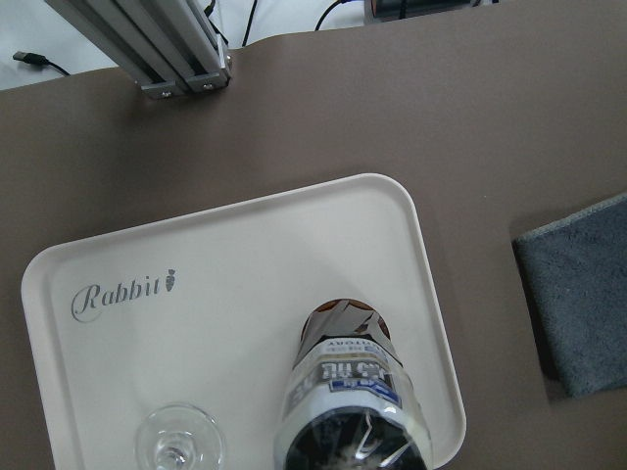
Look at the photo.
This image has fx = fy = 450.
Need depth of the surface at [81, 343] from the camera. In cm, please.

35.4 cm.

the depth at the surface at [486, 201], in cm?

34.4 cm.

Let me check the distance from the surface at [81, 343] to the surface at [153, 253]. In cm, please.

9.0 cm.

